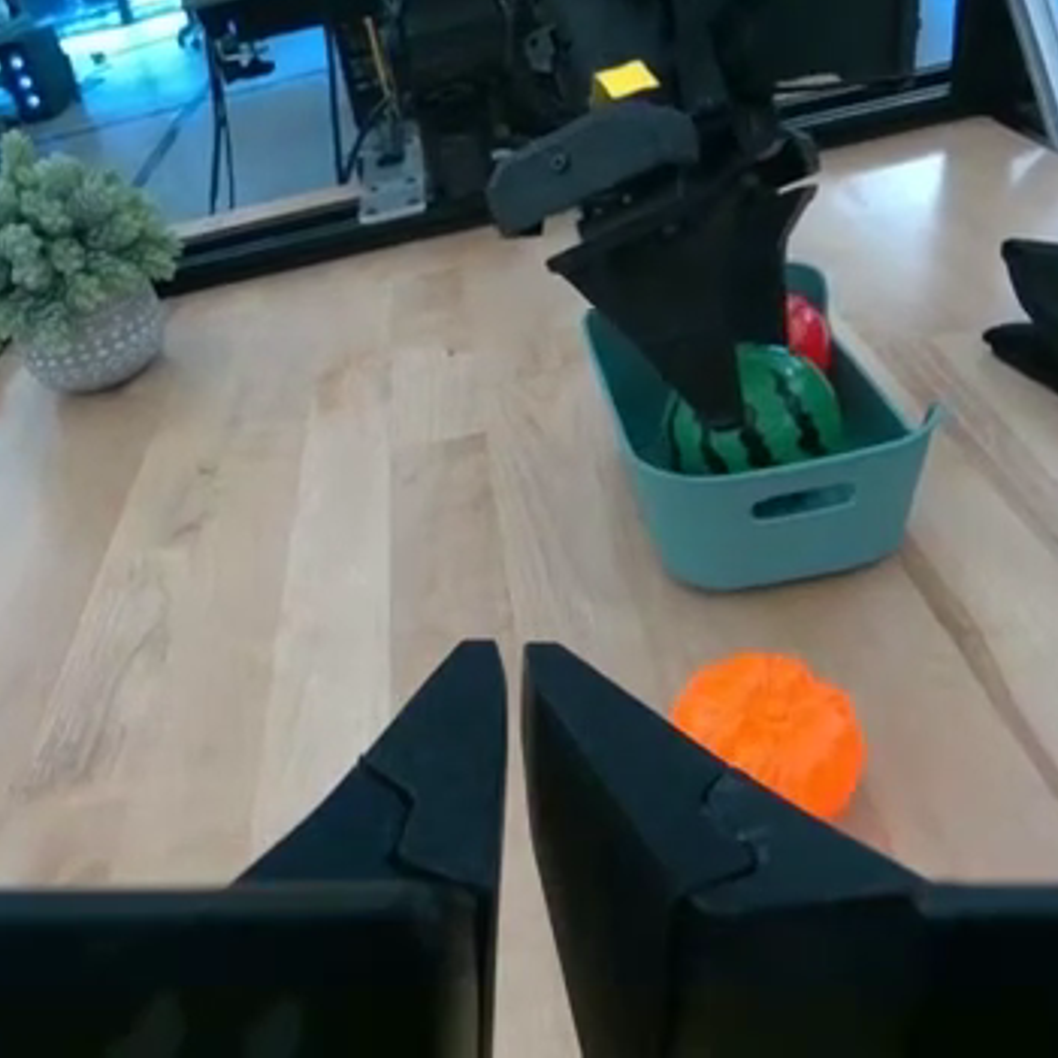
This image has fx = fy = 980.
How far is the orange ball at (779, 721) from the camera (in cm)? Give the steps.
Actual size ≈ 4.9 cm
Edge pixels: (697, 671), (859, 771)
Apparent size = sqrt((859 - 697)^2 + (771 - 671)^2) = 190 px
Depth = focal length * actual size / apparent size = 980 * 4.9 / 190 = 25.3 cm
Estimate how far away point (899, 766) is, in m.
0.283
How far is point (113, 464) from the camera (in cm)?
54.2
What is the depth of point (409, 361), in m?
0.562
